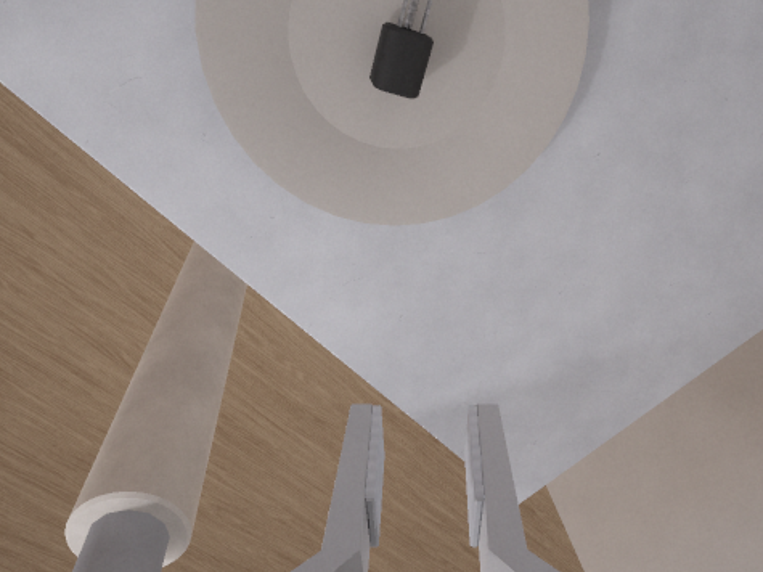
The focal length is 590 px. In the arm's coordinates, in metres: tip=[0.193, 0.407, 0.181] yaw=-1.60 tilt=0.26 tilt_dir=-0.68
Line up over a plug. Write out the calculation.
Plug: pixel (402, 53)
Where the gripper would land: (354, 129)
Error right in the picture ≈ 0.027 m
Error up in the picture ≈ 0.048 m
Picture right, in the arm's axes = (cos(yaw), sin(yaw)) = (cos(-1.60), sin(-1.60)) = (-0.029, -1.000)
Picture up, in the arm's axes = (-sin(yaw), cos(yaw)) = (1.000, -0.029)
Move = error right × picture right + error up × picture up = 0.027 × (-0.029, -1.000) + 0.048 × (1.000, -0.029) = (0.047, -0.028) m
Goal = tip + move = (0.193, 0.407) + (0.047, -0.028) = (0.240, 0.379) m
Distance to move = √(0.047² + (-0.028)²) = 0.055 m
Lined up before the move (within 0.02 m)? 0.055 ≥ 0.02, so no
